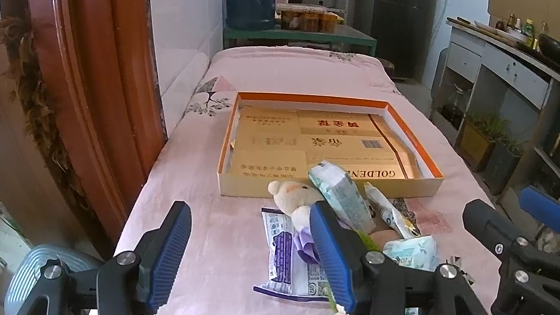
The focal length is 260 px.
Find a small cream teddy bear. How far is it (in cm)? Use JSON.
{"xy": [293, 197], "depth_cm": 24.1}
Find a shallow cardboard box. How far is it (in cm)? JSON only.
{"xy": [232, 186], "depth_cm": 29.7}
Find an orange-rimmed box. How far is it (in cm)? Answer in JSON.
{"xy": [296, 168], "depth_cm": 34.4}
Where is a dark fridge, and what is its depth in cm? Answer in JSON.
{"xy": [391, 0], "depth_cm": 184.4}
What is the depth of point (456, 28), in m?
1.15
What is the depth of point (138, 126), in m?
0.32
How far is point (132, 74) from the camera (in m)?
0.29
